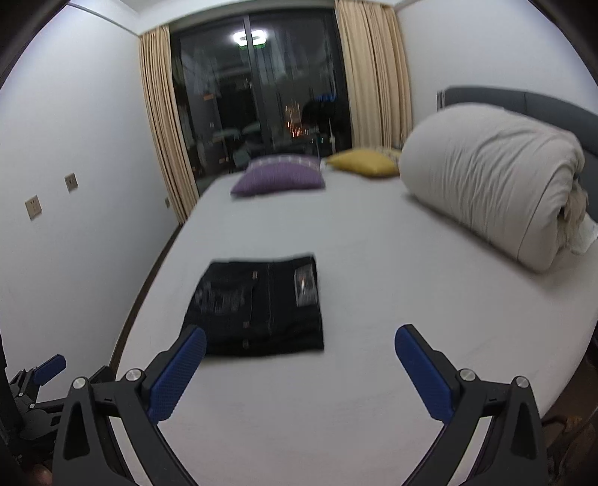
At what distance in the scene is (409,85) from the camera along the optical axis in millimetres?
2629

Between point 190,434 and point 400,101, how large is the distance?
13.046 ft

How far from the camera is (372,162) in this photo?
1.120 m

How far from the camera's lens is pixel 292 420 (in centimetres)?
24.0

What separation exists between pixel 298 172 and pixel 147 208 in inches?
67.77

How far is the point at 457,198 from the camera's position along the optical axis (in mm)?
557

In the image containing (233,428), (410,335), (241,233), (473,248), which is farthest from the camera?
(241,233)

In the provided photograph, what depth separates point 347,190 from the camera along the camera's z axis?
101.1 cm

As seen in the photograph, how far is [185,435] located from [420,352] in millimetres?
337

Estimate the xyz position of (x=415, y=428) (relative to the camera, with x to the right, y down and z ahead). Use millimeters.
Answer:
(155, 237, 199)

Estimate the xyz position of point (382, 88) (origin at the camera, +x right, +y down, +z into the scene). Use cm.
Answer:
(119.7, -225.0, 263.4)

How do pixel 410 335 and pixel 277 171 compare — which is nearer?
pixel 410 335

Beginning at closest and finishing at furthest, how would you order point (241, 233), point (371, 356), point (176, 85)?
point (371, 356)
point (241, 233)
point (176, 85)

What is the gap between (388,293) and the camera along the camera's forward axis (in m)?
0.431

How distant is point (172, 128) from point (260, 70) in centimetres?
147.9

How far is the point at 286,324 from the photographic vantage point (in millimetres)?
337

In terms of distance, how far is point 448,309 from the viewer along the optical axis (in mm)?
364

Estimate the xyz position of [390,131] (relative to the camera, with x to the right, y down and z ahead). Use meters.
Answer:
(1.394, -1.730, 3.057)

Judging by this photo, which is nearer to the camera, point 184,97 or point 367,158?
point 367,158

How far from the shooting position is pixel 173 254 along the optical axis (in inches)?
26.76

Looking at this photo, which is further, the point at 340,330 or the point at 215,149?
the point at 215,149

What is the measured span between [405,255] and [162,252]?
2.322 meters

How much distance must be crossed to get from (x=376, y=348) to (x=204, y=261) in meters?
0.503
